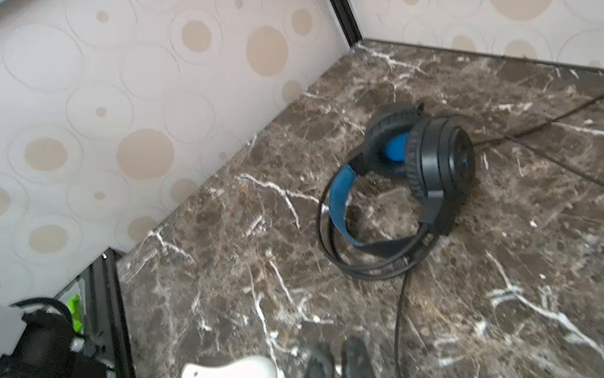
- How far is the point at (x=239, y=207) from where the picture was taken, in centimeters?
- 63.7 cm
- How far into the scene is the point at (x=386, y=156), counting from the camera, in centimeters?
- 45.9 cm
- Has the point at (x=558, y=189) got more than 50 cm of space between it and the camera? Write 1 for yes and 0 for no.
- 0
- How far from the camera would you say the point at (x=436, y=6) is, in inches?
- 23.8 in
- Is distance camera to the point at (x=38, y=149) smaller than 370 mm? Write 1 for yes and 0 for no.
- 0
